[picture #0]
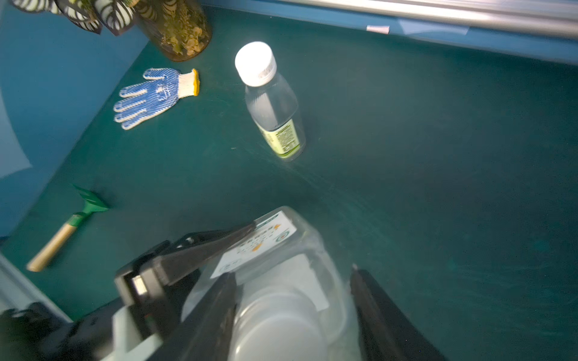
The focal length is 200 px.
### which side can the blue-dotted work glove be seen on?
left

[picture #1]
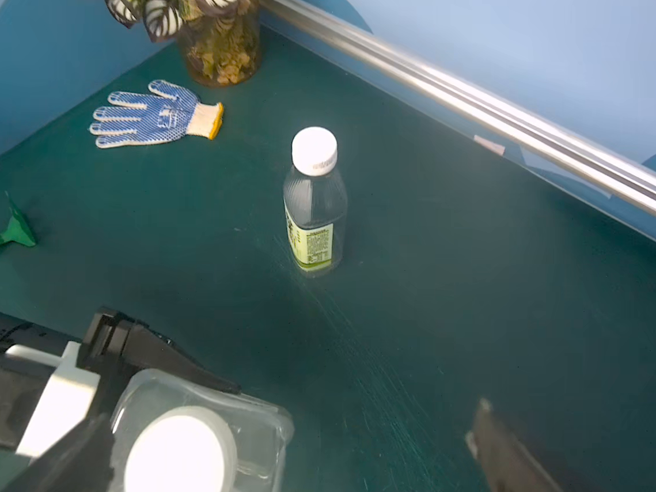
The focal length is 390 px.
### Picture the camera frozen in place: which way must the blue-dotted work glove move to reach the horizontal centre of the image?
right

